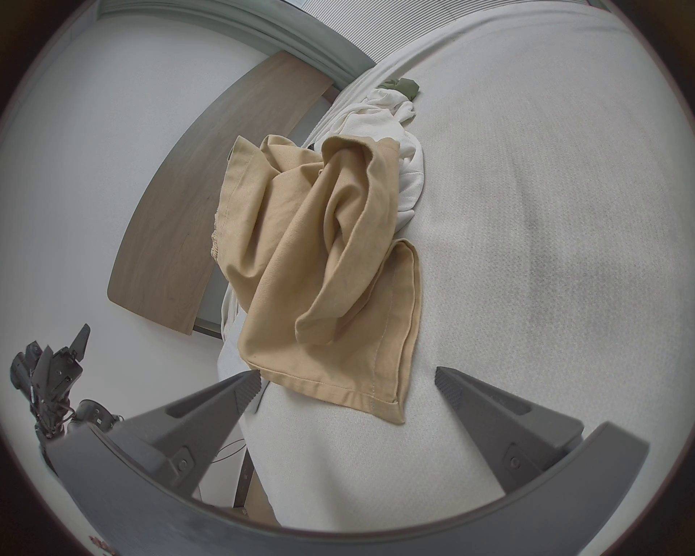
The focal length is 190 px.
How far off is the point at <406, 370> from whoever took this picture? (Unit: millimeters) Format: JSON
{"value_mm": 91}
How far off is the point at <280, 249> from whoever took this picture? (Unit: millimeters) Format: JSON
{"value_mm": 115}
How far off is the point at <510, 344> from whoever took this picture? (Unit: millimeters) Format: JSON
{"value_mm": 64}
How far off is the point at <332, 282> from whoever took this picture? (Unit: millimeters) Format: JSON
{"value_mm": 92}
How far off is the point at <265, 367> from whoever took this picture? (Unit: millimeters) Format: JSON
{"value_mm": 120}
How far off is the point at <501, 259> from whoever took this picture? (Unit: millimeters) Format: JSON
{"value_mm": 79}
